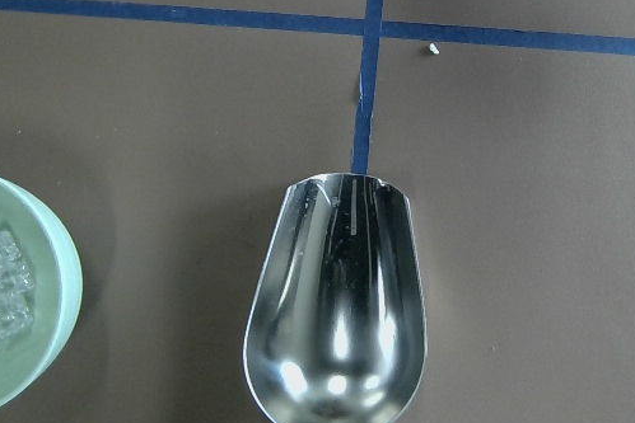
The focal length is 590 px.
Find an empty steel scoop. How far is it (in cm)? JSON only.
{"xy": [337, 309], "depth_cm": 32.3}
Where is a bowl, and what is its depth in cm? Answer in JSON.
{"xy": [34, 327], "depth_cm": 35.4}
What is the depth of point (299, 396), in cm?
31.3
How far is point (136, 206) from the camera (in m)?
0.36
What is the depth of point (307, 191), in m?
0.34
